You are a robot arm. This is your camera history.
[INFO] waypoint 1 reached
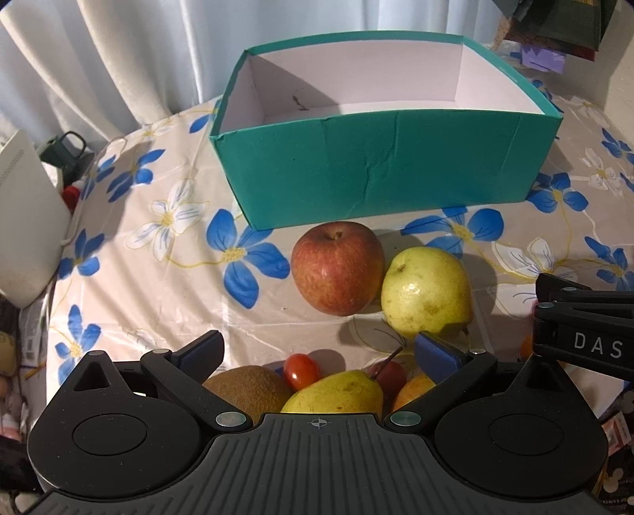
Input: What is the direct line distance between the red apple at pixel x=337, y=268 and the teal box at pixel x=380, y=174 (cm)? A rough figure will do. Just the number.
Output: 9
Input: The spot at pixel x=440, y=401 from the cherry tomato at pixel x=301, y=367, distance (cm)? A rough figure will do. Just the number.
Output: 13
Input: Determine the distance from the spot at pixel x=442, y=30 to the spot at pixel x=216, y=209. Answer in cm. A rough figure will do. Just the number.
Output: 56
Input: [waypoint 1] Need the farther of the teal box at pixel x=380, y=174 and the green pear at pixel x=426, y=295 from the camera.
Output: teal box
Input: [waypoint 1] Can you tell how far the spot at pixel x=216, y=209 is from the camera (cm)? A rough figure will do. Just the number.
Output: 29
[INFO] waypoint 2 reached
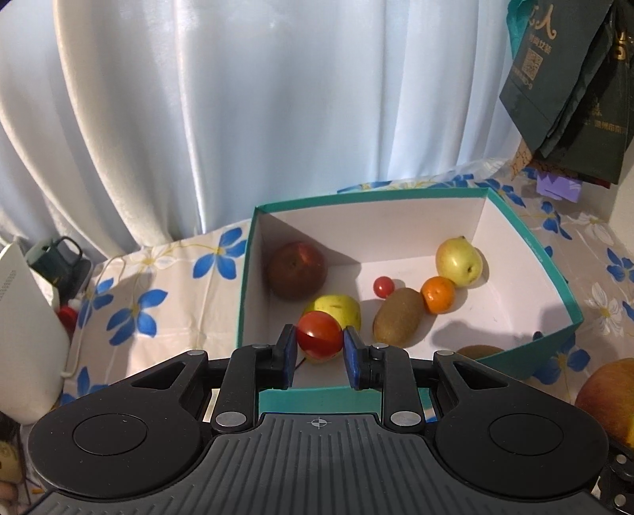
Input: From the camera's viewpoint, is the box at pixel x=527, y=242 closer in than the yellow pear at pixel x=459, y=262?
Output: Yes.
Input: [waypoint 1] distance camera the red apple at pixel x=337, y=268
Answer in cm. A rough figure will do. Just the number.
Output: 18
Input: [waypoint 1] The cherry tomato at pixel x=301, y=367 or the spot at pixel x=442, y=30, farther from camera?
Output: spot at pixel x=442, y=30
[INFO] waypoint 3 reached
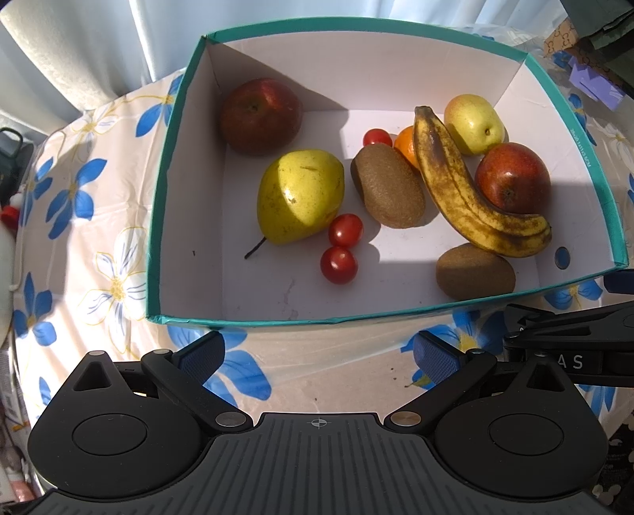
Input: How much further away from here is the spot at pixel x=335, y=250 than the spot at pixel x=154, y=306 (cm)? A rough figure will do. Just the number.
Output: 9
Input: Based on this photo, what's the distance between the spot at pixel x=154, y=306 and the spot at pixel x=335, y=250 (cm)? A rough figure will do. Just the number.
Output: 13
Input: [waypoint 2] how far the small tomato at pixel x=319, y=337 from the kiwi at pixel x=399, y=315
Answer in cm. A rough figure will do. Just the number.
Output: 17
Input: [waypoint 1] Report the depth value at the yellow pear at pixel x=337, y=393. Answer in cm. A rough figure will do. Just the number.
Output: 14
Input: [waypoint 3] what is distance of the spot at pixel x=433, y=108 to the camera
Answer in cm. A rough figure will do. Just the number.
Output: 26
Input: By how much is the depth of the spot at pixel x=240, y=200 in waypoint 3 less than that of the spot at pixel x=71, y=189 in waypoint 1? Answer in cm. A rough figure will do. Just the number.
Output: 11
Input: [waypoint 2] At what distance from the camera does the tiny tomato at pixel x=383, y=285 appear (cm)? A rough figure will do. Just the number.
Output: 33
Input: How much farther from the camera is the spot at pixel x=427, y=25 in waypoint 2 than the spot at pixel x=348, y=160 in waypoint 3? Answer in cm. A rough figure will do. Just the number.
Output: 8
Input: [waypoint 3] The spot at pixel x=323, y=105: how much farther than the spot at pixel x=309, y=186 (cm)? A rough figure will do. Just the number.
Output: 7
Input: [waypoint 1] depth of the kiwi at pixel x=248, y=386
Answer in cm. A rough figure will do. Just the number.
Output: 17
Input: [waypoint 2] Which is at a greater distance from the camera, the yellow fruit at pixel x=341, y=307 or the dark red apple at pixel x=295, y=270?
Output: dark red apple
